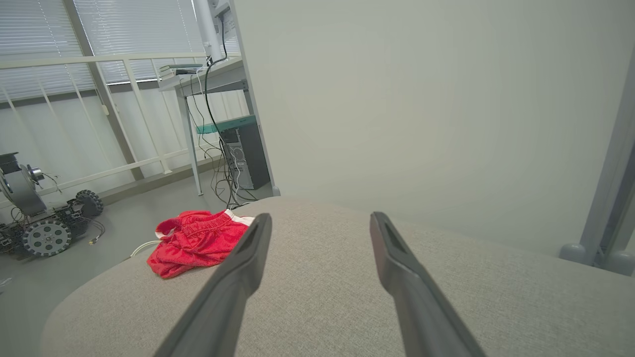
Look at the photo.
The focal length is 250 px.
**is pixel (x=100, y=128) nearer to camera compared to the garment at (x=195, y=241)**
no

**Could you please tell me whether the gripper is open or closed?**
The gripper is open, with a gap between its two fingers.

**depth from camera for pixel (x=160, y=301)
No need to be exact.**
The camera is 303 mm from pixel (x=160, y=301).

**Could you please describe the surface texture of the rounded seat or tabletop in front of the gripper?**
Finely speckled, fabric-like texture

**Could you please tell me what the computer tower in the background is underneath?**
The computer tower is under the desk.

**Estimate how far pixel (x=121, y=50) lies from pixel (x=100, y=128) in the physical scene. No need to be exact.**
They're about 609 mm apart.

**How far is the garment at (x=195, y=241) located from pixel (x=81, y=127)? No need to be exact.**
About 2120 mm, straight-line.

